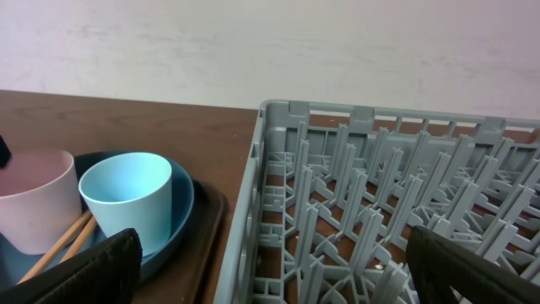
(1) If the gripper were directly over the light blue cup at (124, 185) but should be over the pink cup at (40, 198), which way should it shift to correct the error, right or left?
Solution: left
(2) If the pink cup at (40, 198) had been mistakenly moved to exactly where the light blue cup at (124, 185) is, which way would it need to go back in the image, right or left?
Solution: left
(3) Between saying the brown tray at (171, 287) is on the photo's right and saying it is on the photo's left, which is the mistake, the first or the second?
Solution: the first
